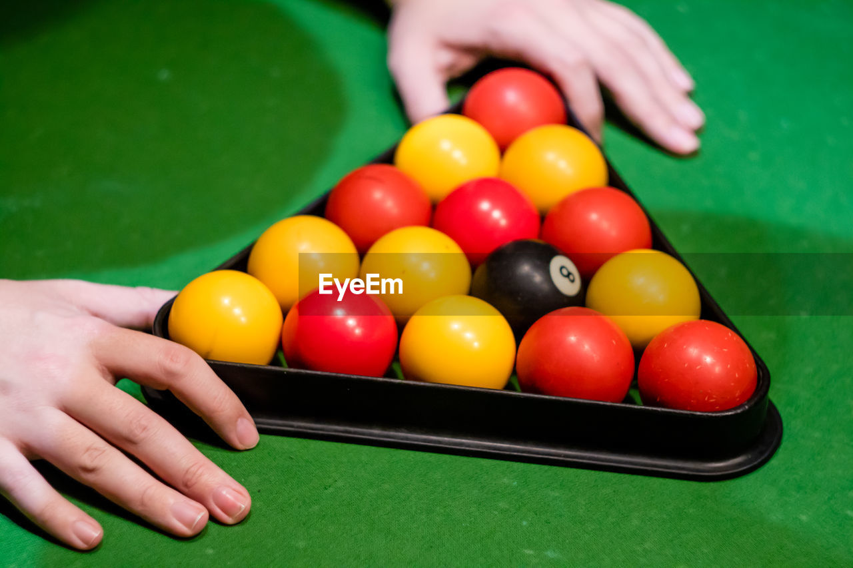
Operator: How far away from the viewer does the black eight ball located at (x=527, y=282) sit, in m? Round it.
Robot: Depth: 0.54 m.
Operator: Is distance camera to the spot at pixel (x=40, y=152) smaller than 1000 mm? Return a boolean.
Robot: true
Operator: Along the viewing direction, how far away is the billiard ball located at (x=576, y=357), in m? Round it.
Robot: 0.50 m from the camera.
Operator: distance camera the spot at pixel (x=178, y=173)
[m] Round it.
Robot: Around 0.67 m.
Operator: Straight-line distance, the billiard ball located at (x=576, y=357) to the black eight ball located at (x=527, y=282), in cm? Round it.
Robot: About 5 cm, straight-line.
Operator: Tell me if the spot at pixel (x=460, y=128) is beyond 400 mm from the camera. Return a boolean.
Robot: true
